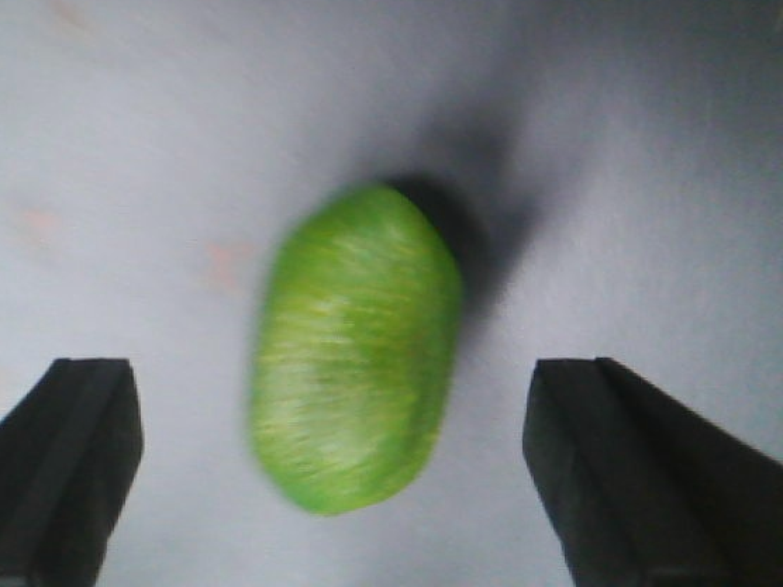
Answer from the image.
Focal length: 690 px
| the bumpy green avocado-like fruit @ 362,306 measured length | 7.4 cm |
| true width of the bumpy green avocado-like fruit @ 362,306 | 4.3 cm |
